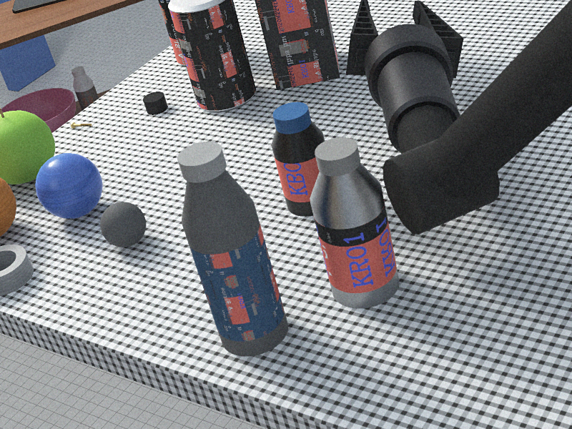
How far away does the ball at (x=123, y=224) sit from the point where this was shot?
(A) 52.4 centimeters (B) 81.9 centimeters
(B) 81.9 centimeters
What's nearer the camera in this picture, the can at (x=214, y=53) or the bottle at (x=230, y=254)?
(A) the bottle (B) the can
(A) the bottle
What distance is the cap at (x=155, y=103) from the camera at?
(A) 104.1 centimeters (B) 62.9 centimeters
(A) 104.1 centimeters
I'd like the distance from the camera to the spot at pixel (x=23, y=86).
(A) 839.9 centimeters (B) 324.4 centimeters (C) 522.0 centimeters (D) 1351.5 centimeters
(B) 324.4 centimeters
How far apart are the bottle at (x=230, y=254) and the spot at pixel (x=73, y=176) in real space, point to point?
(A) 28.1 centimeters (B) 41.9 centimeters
(A) 28.1 centimeters
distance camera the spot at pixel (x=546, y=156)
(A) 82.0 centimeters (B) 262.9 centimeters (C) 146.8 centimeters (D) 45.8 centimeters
(A) 82.0 centimeters
